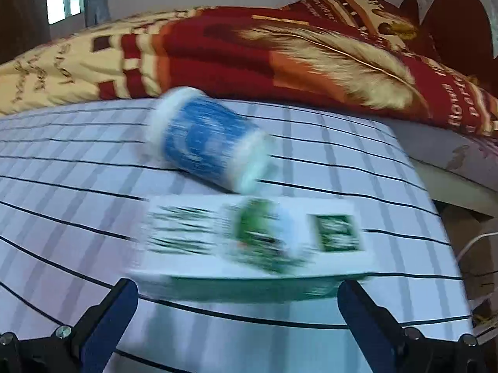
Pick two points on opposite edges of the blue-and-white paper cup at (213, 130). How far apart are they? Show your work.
Real span ≈ 5.6 cm
Edge pixels: (191, 173), (226, 107)
Apparent span = √((226 - 191)² + (173 - 107)²) = 75 px
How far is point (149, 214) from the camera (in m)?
0.126
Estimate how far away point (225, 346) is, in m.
0.117
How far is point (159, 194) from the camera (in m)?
0.190
